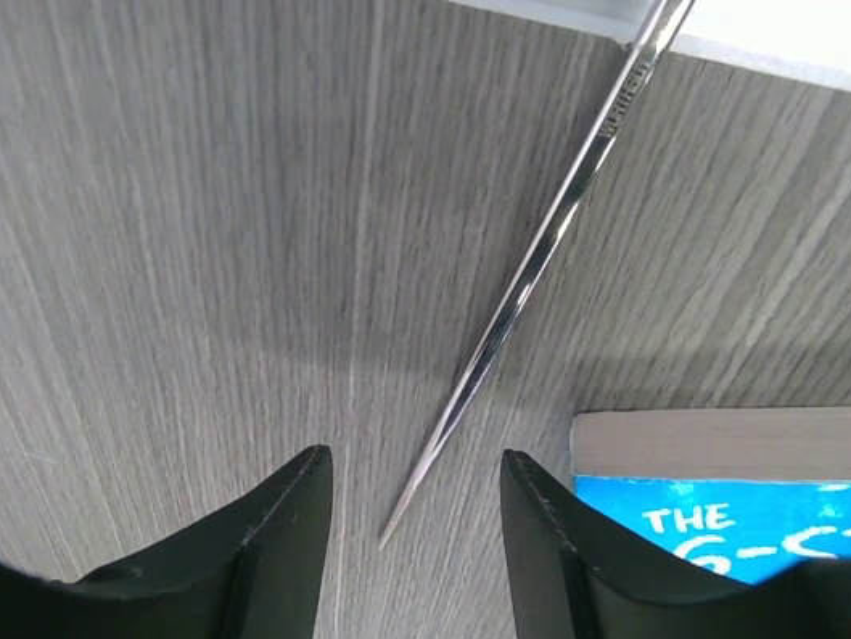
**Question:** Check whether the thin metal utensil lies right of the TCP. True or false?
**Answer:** True.

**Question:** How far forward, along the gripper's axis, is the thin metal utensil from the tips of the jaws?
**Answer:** Around 32 millimetres.

